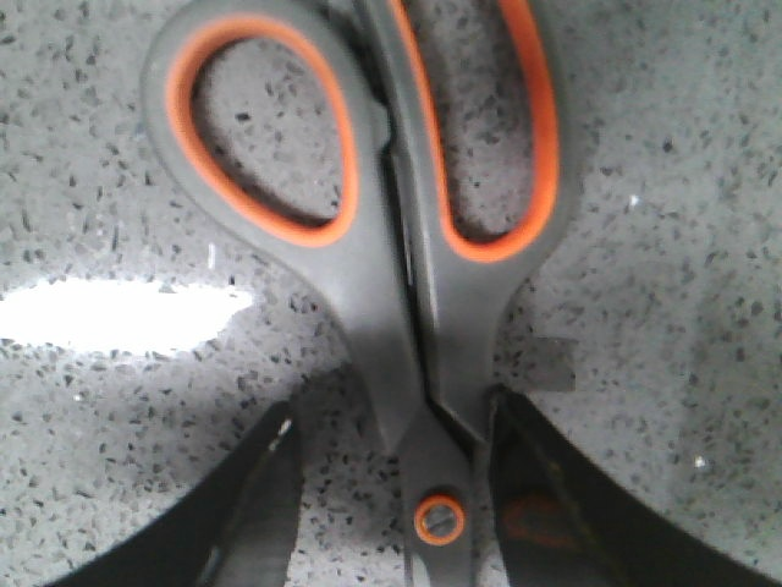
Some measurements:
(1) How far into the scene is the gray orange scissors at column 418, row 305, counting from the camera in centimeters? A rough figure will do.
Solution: 13 cm
